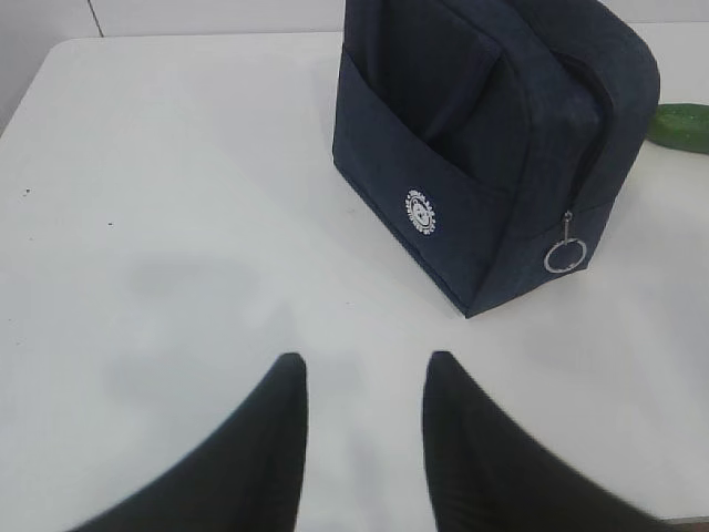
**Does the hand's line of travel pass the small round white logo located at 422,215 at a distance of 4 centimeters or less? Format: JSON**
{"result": false}

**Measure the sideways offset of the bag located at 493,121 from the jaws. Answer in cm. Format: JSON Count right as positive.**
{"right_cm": 7.3}

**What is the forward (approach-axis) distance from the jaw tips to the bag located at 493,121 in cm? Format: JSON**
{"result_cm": 20.7}

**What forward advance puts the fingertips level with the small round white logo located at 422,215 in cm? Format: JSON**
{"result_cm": 27.0}

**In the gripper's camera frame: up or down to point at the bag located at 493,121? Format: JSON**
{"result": "up"}

